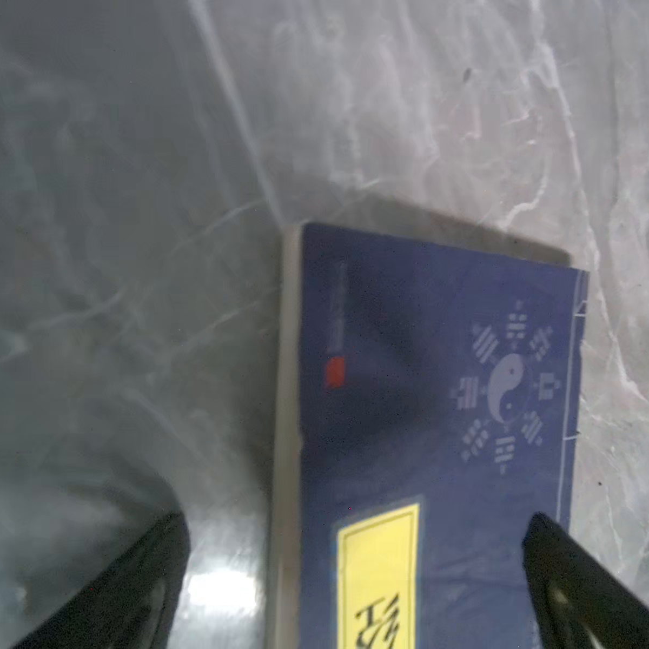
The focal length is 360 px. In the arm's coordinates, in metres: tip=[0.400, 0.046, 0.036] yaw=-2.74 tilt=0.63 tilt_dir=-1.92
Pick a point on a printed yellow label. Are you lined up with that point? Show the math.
Printed yellow label: at (376, 593)
Spot straight below the gripper: (343, 525)
Offset right in the picture ≈ 0.012 m
Offset up in the picture ≈ -0.023 m
Picture right, in the arm's axes = (cos(yaw), sin(yaw)) = (cos(-2.74), sin(-2.74)) = (-0.920, -0.391)
Picture up, in the arm's axes = (-sin(yaw), cos(yaw)) = (0.391, -0.920)
Move = offset right · picture right + offset up · picture up = 0.012 · (-0.920, -0.391) + (-0.023) · (0.391, -0.920) = (-0.020, 0.016) m
Goal = tip + move = (0.400, 0.046) + (-0.020, 0.016) = (0.380, 0.062) m
Length of the move = √((-0.020)² + 0.016²) = 0.026 m
Lined up (within 0.02 m)? 0.026 ≥ 0.02, so no
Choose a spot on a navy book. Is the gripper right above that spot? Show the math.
Navy book: at (430, 370)
Spot straight below the gripper: (343, 525)
Offset right in the picture ≈ 0.032 m
Offset up in the picture ≈ 0.037 m
Picture right, in the arm's axes = (cos(yaw), sin(yaw)) = (cos(-2.74), sin(-2.74)) = (-0.920, -0.391)
Picture up, in the arm's axes = (-sin(yaw), cos(yaw)) = (0.391, -0.920)
Move = offset right · picture right + offset up · picture up = 0.032 · (-0.920, -0.391) + 0.037 · (0.391, -0.920) = (-0.015, -0.047) m
Goal = tip + move = (0.400, 0.046) + (-0.015, -0.047) = (0.385, -0.001) m
Length of the move = √((-0.015)² + (-0.047)²) = 0.049 m
Lined up (within 0.02 m)? 0.049 ≥ 0.02, so no
